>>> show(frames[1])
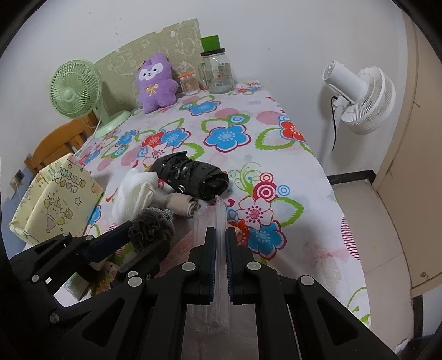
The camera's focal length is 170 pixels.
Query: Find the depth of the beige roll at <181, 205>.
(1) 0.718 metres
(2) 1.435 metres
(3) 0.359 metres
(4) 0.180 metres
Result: (4) 0.180 metres
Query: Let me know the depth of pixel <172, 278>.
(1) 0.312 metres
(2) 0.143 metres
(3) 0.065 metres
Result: (3) 0.065 metres
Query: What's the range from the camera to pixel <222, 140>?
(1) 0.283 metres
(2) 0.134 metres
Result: (1) 0.283 metres
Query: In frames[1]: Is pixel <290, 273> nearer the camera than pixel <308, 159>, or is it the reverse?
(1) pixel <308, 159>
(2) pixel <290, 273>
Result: (2) pixel <290, 273>
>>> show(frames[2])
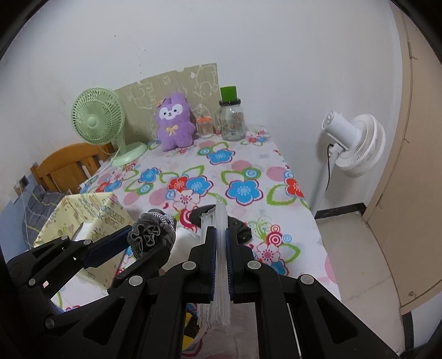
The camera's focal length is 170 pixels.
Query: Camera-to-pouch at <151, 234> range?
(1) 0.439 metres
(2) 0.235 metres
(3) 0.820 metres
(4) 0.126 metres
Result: (4) 0.126 metres
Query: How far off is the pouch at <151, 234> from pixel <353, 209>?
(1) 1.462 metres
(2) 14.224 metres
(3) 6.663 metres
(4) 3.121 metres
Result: (1) 1.462 metres
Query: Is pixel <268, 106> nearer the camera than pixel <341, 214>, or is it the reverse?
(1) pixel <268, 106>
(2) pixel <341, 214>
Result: (1) pixel <268, 106>
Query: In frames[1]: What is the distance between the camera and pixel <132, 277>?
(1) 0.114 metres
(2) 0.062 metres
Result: (2) 0.062 metres
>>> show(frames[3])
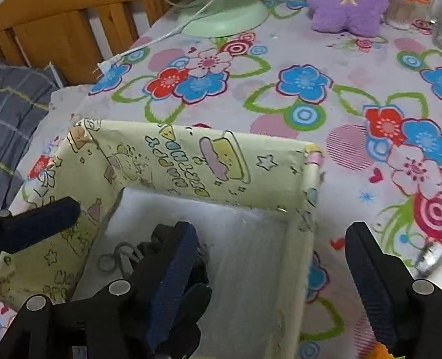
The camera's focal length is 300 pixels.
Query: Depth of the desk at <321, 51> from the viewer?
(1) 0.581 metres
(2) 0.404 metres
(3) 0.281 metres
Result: (2) 0.404 metres
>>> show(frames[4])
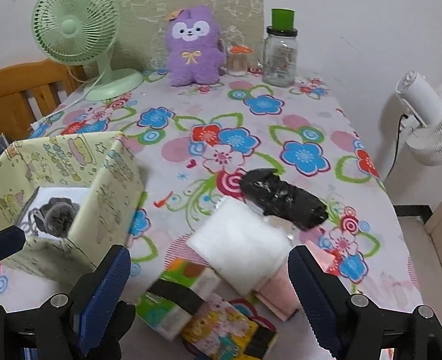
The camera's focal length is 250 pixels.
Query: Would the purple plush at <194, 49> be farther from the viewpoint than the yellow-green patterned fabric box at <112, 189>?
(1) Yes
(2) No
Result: (1) Yes
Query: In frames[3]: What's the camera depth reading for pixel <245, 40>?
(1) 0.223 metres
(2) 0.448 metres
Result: (2) 0.448 metres
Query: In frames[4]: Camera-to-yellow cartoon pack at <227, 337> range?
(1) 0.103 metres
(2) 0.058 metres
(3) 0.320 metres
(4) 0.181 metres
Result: (4) 0.181 metres
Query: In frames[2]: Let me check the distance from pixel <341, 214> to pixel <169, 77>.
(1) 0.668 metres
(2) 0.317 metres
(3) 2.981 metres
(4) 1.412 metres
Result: (4) 1.412 metres
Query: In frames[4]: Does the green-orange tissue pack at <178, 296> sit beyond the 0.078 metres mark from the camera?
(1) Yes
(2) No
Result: (1) Yes
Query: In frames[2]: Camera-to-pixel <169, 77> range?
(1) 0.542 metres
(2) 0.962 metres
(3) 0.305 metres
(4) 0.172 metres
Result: (1) 0.542 metres
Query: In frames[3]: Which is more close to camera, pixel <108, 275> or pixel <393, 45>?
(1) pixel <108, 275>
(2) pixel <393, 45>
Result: (1) pixel <108, 275>
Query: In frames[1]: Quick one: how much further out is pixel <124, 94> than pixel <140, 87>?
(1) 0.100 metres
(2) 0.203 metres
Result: (1) 0.100 metres
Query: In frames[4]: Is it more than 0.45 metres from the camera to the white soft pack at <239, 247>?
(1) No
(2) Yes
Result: (1) No
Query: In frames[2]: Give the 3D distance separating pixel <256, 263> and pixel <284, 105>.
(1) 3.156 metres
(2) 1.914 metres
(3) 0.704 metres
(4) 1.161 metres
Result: (3) 0.704 metres
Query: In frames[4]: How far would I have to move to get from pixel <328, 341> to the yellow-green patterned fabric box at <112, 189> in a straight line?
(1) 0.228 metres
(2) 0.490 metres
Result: (1) 0.228 metres
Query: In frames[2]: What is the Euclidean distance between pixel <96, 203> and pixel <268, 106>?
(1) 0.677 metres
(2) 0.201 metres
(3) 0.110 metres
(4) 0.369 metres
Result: (1) 0.677 metres
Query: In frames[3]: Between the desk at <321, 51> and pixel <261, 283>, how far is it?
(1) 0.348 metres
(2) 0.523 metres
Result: (1) 0.348 metres
